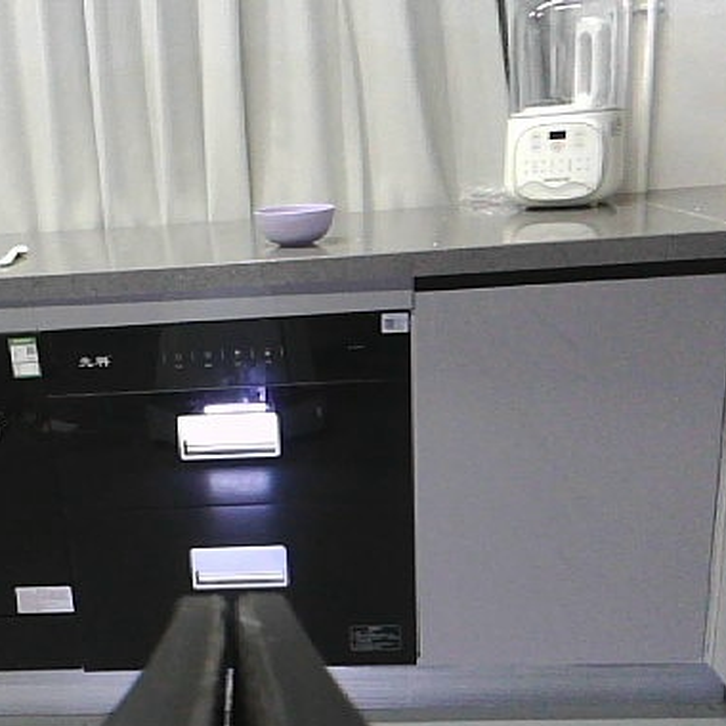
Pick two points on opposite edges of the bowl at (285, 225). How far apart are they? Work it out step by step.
Actual size ~ 11.6 cm
Endpoints: (259, 227), (331, 222)
Size in pixels = sqrt((331 - 259)**2 + (227 - 222)**2) = 72 px
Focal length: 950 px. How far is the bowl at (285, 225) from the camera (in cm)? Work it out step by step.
Depth = focal length * actual size / size in pixels = 950 * 11.6 / 72 = 153.1 cm
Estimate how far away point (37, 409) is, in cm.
149.4
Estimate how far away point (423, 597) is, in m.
1.54
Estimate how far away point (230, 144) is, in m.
1.92
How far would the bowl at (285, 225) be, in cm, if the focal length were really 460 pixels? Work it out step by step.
Depth = focal length * actual size / size in pixels = 460 * 11.6 / 72 = 74.1 cm
